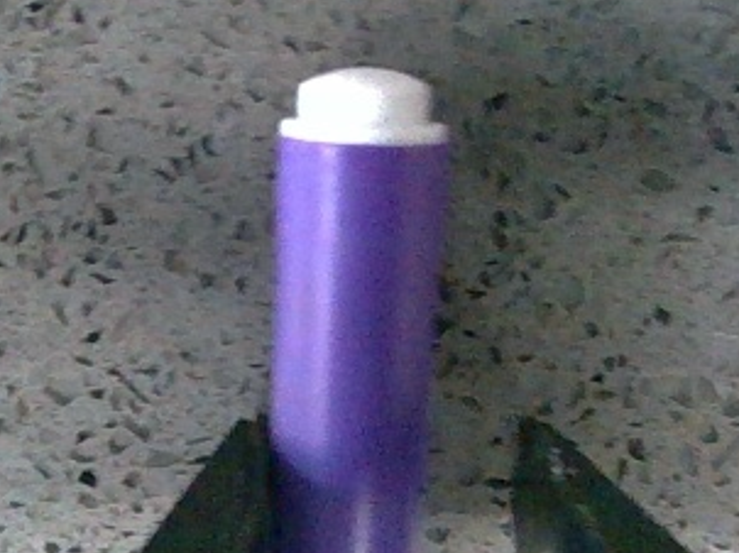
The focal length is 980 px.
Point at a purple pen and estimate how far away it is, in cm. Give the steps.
Position in the image: (365, 148)
Edge pixels: (271, 446), (423, 450)
Apparent size = sqrt((423 - 271)^2 + (450 - 446)^2) = 152 px
True size ≈ 1.4 cm
Distance from the camera = focal length * true size / apparent size = 980 * 1.4 / 152 = 9.0 cm
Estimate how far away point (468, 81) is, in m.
0.098
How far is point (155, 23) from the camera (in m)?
0.098
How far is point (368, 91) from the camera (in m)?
0.085
